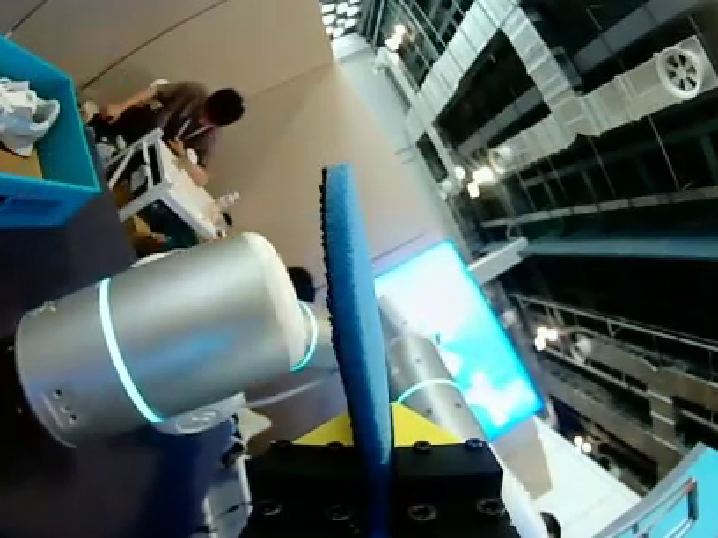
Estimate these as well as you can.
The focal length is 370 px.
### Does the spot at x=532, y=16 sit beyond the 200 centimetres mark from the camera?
yes

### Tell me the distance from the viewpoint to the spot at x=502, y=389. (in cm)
approximately 167.8 centimetres

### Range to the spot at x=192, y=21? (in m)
approximately 1.727 metres

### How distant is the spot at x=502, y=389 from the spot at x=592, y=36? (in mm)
approximately 4912 millimetres

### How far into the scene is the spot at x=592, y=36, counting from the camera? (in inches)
approximately 142.1 inches

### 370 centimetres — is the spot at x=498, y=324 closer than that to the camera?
yes

